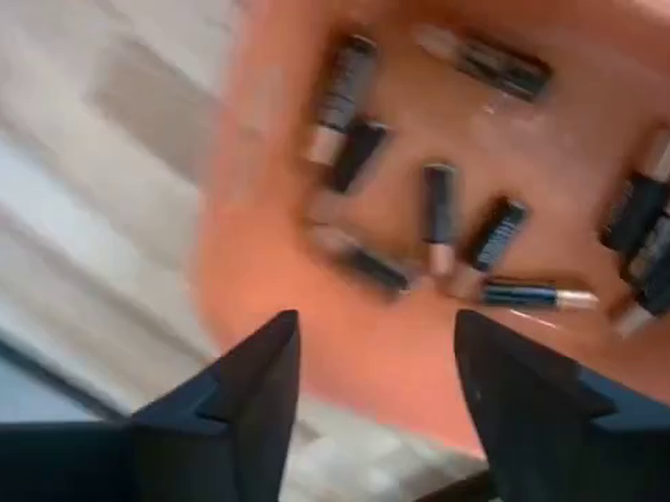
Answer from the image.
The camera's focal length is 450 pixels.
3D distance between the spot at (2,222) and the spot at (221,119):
144mm
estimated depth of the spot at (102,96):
194mm
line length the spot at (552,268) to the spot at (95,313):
247mm
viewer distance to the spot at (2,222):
239mm
